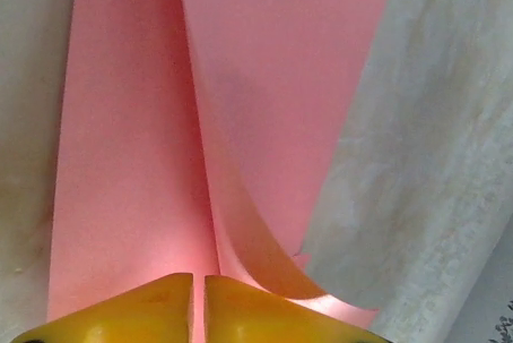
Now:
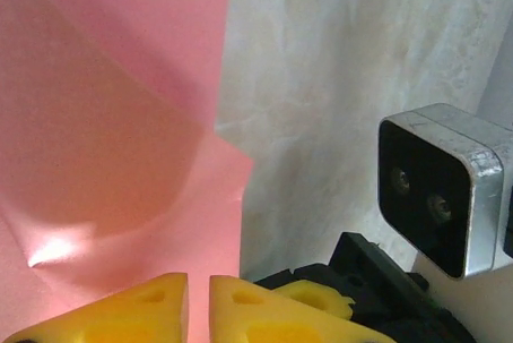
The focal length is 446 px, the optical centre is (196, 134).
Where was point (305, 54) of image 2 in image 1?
[409, 95]
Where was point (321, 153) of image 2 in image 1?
[399, 187]
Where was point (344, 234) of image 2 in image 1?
moved
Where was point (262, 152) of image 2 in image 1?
[362, 171]
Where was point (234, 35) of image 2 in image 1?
[369, 66]
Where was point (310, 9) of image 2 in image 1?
[421, 57]
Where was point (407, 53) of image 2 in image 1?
[481, 114]
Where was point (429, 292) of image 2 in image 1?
moved
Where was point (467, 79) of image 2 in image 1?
out of view
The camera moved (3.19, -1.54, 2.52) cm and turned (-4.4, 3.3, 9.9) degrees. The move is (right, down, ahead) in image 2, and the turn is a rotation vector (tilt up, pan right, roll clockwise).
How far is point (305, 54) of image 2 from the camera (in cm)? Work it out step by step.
In image 1: (409, 95)
Lens distortion: small
With the camera's turn undone = (409, 95) rotated by (4.4, -3.3, -9.9) degrees = (368, 28)
Shift in x = 368 - 305 = 63 px
Pixels from centre = 368 - 196 = 172 px
Depth = (focal length * move right - pixels from centre * move ahead) / shift = (446 * 3.19 - 172 * 2.52) / 63 = (1422.74 - 433.44) / 63 = 989.3 / 63 = 15.7 cm
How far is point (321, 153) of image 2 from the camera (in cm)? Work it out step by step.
In image 1: (399, 187)
Lens distortion: small
With the camera's turn undone = (399, 187) rotated by (4.4, -3.3, -9.9) degrees = (371, 119)
Shift in x = 371 - 321 = 50 px
Pixels from centre = 371 - 196 = 175 px
Depth = (focal length * move right - pixels from centre * move ahead) / shift = (446 * 3.19 - 175 * 2.52) / 50 = (1422.74 - 441) / 50 = 981.74 / 50 = 19.6 cm
